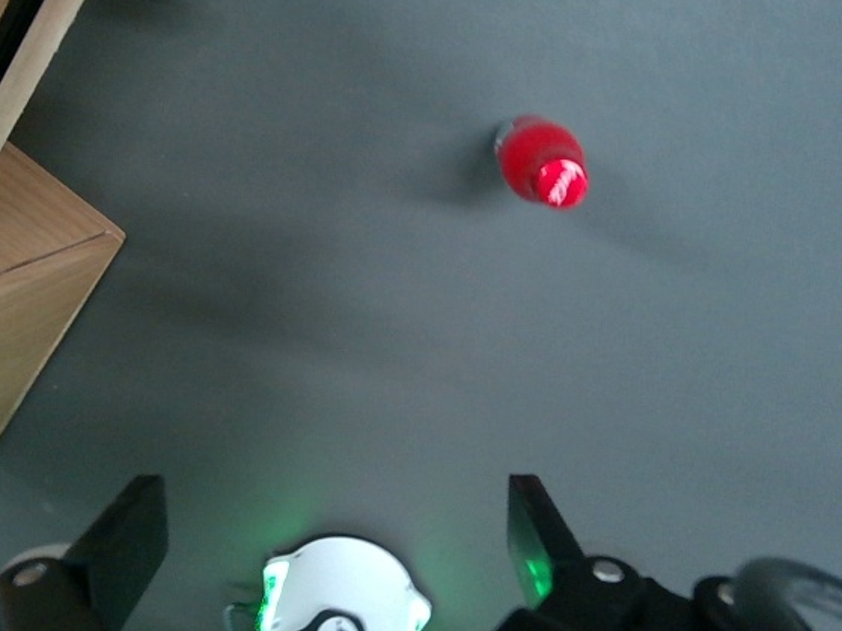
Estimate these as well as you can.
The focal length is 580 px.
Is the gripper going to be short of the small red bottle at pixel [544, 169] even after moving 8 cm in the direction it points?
Yes
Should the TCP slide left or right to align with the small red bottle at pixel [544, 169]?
For the small red bottle at pixel [544, 169], it's right.
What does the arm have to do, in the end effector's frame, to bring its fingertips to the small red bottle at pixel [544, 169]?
In gripper coordinates, the offset from the fingertips to the small red bottle at pixel [544, 169] is 10.4 cm to the right, 9.5 cm up and 17.1 cm forward.
